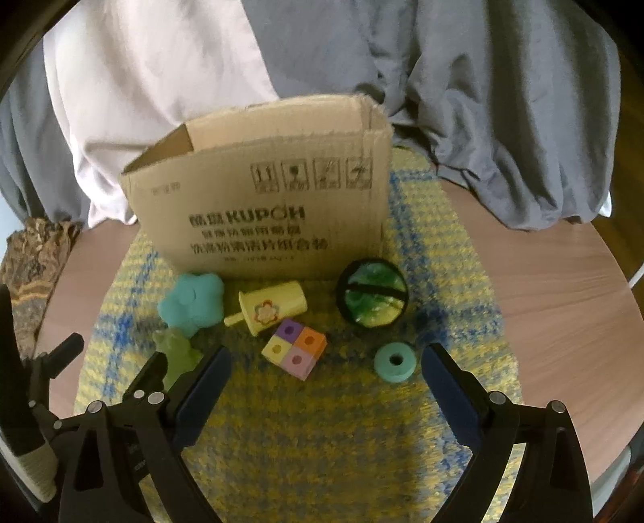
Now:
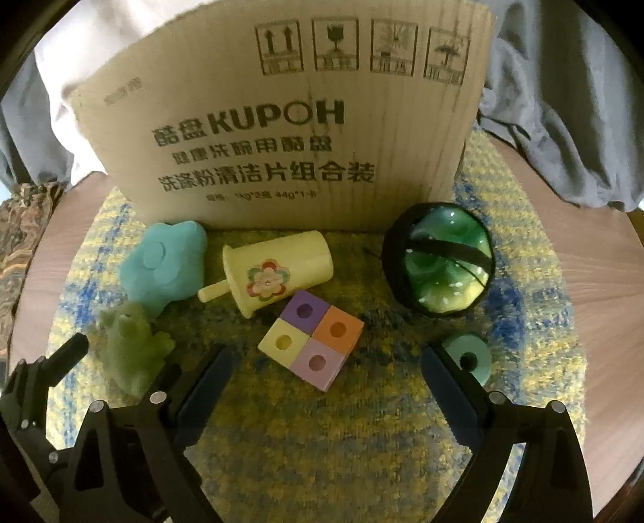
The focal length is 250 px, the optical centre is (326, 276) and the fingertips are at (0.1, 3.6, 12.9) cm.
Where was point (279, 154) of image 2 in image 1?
[270, 235]
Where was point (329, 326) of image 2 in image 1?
[304, 339]
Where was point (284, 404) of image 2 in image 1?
[278, 390]
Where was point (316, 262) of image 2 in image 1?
[296, 301]
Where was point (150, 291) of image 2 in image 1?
[186, 320]
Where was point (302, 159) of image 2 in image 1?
[284, 238]
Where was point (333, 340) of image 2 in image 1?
[306, 347]
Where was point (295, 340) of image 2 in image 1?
[283, 347]
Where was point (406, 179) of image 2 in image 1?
[348, 245]
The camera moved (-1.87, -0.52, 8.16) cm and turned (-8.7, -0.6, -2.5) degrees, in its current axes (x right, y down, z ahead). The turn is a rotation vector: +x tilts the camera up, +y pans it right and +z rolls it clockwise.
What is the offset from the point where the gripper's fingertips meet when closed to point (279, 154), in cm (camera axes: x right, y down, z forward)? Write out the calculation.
Same point in image 1: (270, 235)
Lens distortion: too large to triangulate
Depth by eye ≈ 11.0 cm
Right of the camera ≈ -2.3 cm
Down from the camera ≈ -6.0 cm
Offset = (right, down, depth) − fingertips = (-2.3, -6.0, 11.0) − (0.1, 3.6, 12.9) = (-2.4, -9.6, -1.9) cm
Between the fingers? no
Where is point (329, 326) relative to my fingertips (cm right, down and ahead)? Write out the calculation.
Same point in image 1: (304, 339)
Lens distortion: small
Corrected for the turn = (304, 339) rotated by (8.7, 0.6, 2.5) degrees = (305, 299)
Parallax in y = 299 − 326 = -27 px
Pixels from centre = 299 − 276 = 23 px
Depth = (focal length × move down − pixels from centre × move ahead) ÷ parallax = (250 × (-0.52) − 23 × 8.16) ÷ (-27) = (-130 − 187.68) ÷ (-27) = -317.68 ÷ (-27) = 11.8 cm
Right of the camera = (x − centre x) × depth ÷ focal length = (329 − 326) × 11.8 ÷ 250 = 0.1 cm
Down from the camera = (y − centre y) × depth ÷ focal length = (326 − 276) × 11.8 ÷ 250 = 2.4 cm
Offset = (right, down, depth) − fingertips = (0.1, 2.4, 11.8) − (0.1, 3.6, 12.9) = (0.0, -1.2, -1.1) cm
Between the fingers? maybe
